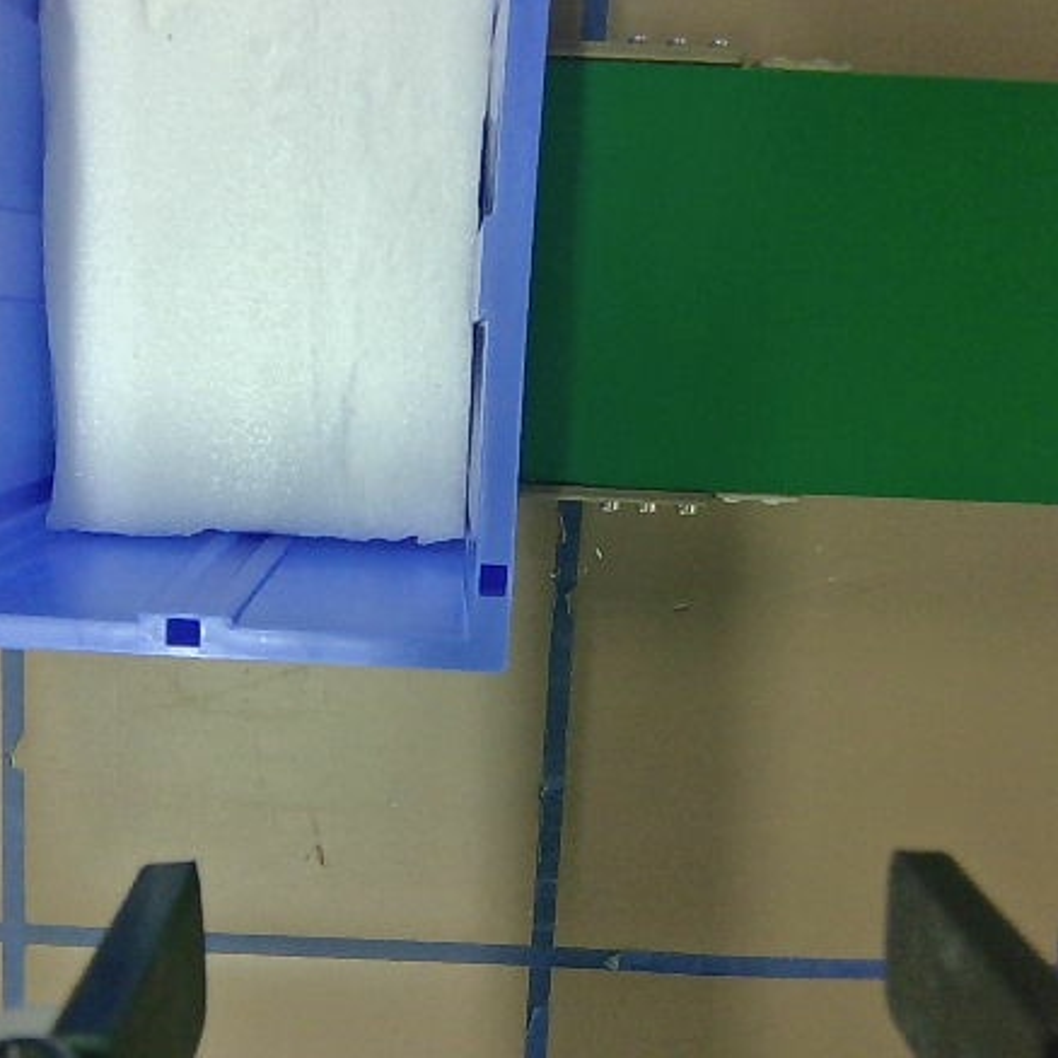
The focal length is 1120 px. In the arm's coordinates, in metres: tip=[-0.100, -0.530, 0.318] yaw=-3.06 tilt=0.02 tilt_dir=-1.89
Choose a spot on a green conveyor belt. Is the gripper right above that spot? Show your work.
Green conveyor belt: pixel (902, 286)
Spot straight below the gripper: (489, 610)
Gap right in the image ≈ 0.151 m
Gap up in the image ≈ 0.101 m
Image right, in the arm's axes = (cos(yaw), sin(yaw)) = (cos(-3.06), sin(-3.06)) = (-0.997, -0.082)
Image up, in the arm's axes = (-sin(yaw), cos(yaw)) = (0.082, -0.997)
Move = gap right × image right + gap up × image up = 0.151 × (-0.997, -0.082) + 0.101 × (0.082, -0.997) = (-0.142, -0.113) m
New position = tip + move = (-0.100, -0.530) + (-0.142, -0.113) = (-0.242, -0.643) m
Distance to move = √((-0.142)² + (-0.113)²) = 0.181 m
Lined up (within 0.02 m)? 0.181 ≥ 0.02, so no
